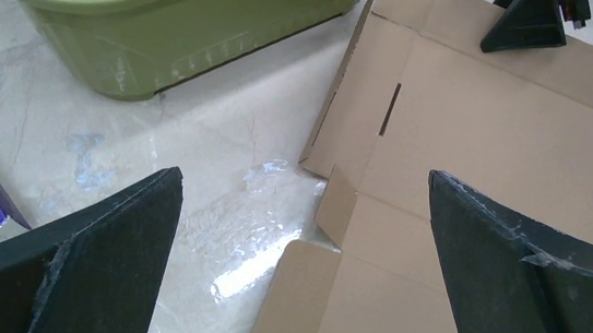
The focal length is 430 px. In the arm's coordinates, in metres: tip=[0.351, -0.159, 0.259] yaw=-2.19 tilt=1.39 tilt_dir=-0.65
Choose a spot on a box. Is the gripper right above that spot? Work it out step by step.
Box: at (137, 39)
Spot straight below the gripper: (265, 288)
Offset right in the image ≈ -0.113 m
Offset up in the image ≈ 0.153 m
Image right, in the arm's axes = (cos(yaw), sin(yaw)) = (cos(-2.19), sin(-2.19)) = (-0.580, -0.814)
Image up, in the arm's axes = (-sin(yaw), cos(yaw)) = (0.814, -0.580)
Move = offset right * image right + offset up * image up = -0.113 * (-0.580, -0.814) + 0.153 * (0.814, -0.580) = (0.190, 0.003) m
Target = tip + move = (0.351, -0.159) + (0.190, 0.003) = (0.541, -0.156) m
Distance to move = sqrt(0.190^2 + 0.003^2) = 0.190 m
Lined up (within 0.02 m)? 0.190 >= 0.02, so no
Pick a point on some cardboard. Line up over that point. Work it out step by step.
Cardboard: at (556, 131)
Spot straight below the gripper: (265, 288)
Offset right in the image ≈ 0.292 m
Offset up in the image ≈ 0.153 m
Image right, in the arm's axes = (cos(yaw), sin(yaw)) = (cos(-2.19), sin(-2.19)) = (-0.580, -0.814)
Image up, in the arm's axes = (-sin(yaw), cos(yaw)) = (0.814, -0.580)
Move = offset right * image right + offset up * image up = 0.292 * (-0.580, -0.814) + 0.153 * (0.814, -0.580) = (-0.045, -0.326) m
Target = tip + move = (0.351, -0.159) + (-0.045, -0.326) = (0.306, -0.485) m
Distance to move = sqrt((-0.045)^2 + (-0.326)^2) = 0.329 m
Lined up already (within 0.02 m)? 0.329 >= 0.02, so no
